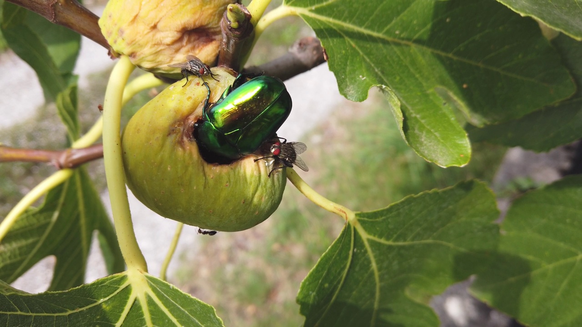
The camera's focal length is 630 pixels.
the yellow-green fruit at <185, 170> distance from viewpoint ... 103 millimeters
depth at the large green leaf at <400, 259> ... 131 millimeters
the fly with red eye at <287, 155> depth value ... 113 millimeters
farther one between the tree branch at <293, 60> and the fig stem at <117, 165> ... the tree branch
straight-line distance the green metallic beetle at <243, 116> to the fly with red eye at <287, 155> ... 11 millimeters
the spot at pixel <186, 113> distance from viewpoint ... 105 millimeters
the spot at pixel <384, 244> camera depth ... 126 millimeters
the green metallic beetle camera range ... 109 millimeters
